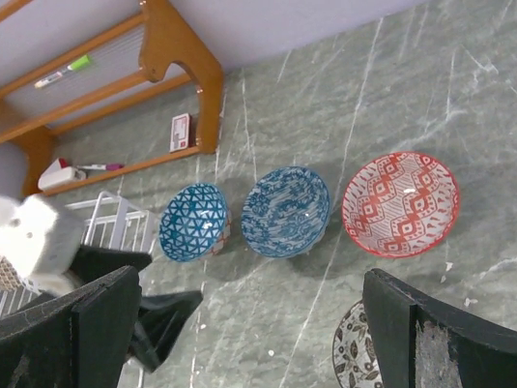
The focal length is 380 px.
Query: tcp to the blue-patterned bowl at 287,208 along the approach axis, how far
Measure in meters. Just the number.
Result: 0.263
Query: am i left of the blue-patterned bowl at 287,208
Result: Yes.
